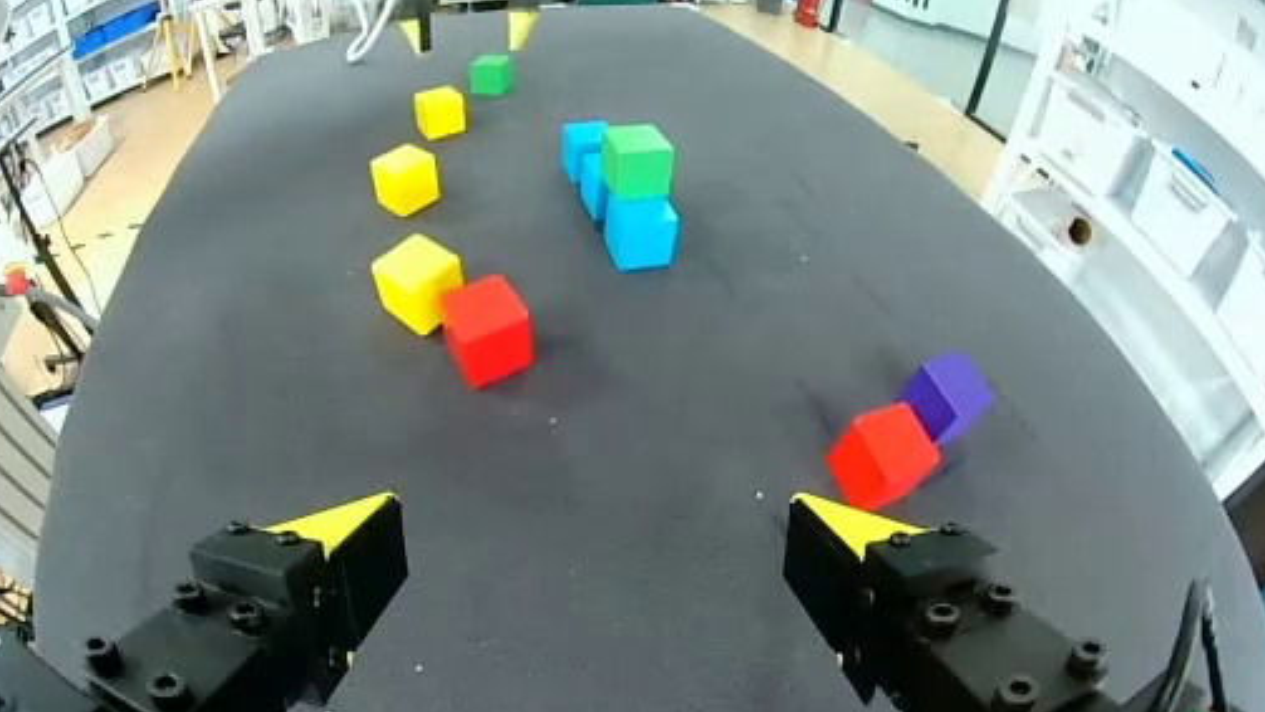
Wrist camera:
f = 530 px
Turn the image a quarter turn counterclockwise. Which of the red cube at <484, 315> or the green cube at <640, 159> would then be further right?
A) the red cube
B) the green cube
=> A
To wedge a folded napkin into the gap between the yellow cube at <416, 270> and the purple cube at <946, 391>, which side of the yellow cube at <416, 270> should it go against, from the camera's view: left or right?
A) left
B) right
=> B
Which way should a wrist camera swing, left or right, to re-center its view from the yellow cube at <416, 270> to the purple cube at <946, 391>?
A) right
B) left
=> A
